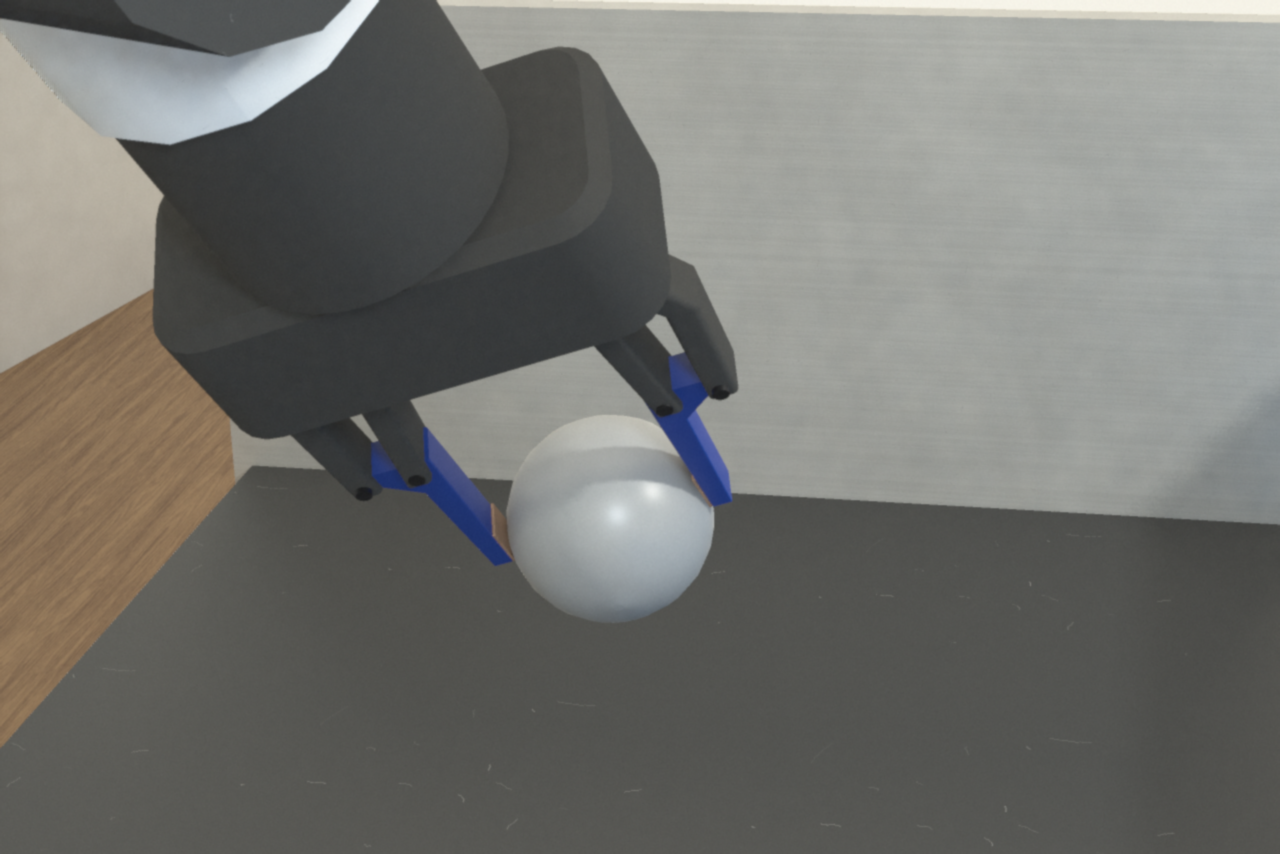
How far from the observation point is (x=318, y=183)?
494mm

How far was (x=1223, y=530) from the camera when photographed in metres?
1.389

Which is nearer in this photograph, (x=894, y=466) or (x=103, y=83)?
(x=103, y=83)

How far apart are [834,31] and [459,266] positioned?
0.844 metres

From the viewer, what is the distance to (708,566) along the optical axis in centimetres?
135.8

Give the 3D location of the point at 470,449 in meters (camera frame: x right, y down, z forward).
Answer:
(-0.102, 0.014, 1.477)

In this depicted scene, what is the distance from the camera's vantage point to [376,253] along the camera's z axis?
514mm

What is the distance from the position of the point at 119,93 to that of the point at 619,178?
11.9 centimetres

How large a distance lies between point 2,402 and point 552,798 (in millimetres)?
3079

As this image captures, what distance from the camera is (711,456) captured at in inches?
25.35

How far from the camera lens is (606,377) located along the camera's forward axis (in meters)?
1.443

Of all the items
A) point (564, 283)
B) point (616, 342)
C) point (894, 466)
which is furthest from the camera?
point (894, 466)

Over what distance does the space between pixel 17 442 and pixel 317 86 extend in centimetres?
350.6

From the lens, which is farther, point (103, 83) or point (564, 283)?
point (564, 283)

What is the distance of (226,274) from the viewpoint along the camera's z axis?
1.805 ft

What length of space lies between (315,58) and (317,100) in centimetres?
1.3

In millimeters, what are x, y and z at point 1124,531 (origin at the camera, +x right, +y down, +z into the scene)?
(276, 59, 1391)

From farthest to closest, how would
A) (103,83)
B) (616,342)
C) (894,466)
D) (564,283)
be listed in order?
(894,466)
(616,342)
(564,283)
(103,83)

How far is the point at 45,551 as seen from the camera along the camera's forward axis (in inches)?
136.46

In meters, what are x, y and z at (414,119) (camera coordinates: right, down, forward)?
(-0.046, -0.063, 0.500)

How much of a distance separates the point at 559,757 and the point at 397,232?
0.679 meters

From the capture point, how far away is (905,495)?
1.434 m
